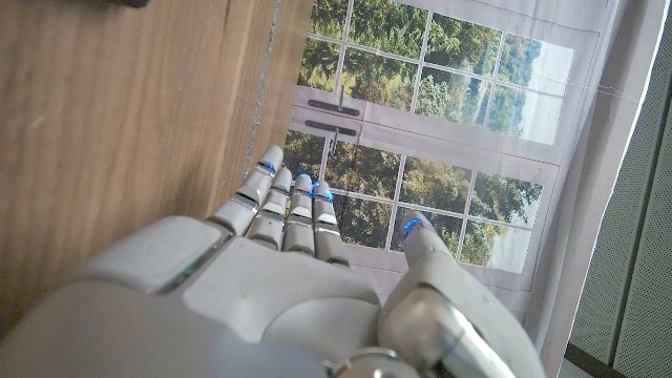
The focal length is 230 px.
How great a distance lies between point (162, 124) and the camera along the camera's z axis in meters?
0.137

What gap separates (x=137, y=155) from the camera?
0.406 ft

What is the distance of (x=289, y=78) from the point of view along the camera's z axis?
454mm

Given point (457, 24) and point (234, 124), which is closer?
point (234, 124)

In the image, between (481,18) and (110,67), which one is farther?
(481,18)

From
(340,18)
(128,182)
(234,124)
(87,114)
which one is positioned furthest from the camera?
(340,18)

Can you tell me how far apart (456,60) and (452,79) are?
0.144 ft

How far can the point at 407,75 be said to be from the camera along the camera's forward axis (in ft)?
1.910

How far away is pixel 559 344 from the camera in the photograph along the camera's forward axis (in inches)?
25.73

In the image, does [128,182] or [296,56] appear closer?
[128,182]

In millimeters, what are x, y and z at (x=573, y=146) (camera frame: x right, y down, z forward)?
(624, -126, 628)

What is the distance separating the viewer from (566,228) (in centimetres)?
63.2

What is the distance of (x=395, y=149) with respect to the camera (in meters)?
0.591

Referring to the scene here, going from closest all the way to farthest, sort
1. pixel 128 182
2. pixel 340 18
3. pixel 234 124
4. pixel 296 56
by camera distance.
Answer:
pixel 128 182
pixel 234 124
pixel 296 56
pixel 340 18

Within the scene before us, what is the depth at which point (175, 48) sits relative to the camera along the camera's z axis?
0.135 metres

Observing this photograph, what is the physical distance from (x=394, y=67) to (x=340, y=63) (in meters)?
0.132

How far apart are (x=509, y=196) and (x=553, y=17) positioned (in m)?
0.433

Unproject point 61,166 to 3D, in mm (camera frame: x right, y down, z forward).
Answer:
(-105, -11, 89)

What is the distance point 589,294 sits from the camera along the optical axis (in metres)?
1.110

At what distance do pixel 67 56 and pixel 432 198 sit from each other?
2.049 feet

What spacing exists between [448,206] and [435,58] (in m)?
0.346

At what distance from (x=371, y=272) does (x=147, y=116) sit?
55.4 cm

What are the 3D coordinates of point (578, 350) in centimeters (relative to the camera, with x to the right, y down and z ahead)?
(115.0, 68.1, 113.7)
